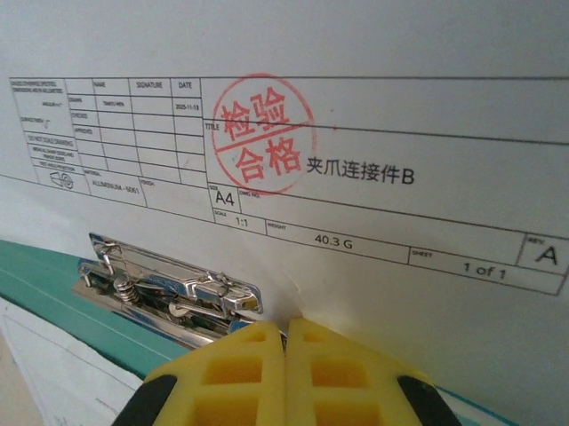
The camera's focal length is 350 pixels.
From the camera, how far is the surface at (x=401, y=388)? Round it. Looks like 6 cm.
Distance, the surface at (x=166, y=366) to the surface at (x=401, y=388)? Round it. Just about 4 cm.
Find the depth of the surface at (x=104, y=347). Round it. It's 15 cm away.
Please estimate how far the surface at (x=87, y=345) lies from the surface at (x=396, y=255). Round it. Around 15 cm.
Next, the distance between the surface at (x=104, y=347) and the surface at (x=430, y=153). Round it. approx 15 cm
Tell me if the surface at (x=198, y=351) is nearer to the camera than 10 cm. Yes
